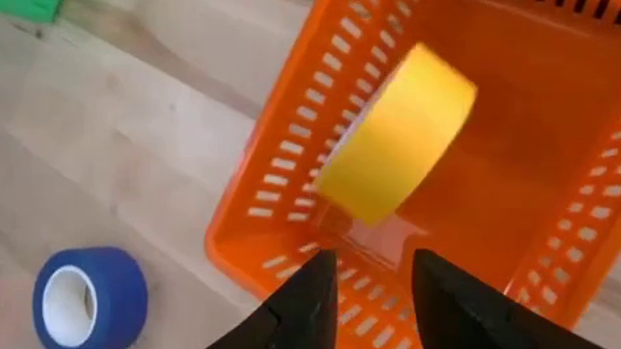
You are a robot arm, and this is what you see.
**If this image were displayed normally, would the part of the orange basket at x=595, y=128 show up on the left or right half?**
right

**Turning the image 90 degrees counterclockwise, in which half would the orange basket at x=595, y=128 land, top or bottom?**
top

